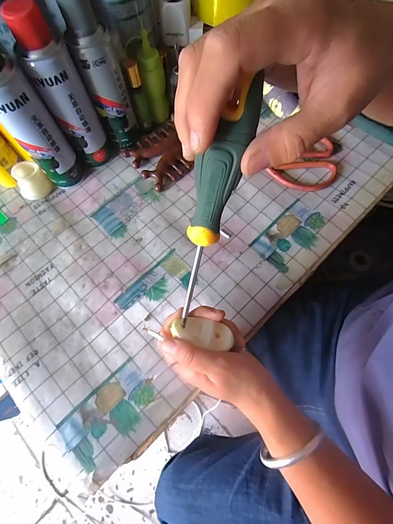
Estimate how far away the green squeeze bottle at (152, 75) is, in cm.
39.2
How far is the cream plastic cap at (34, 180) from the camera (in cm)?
39.1
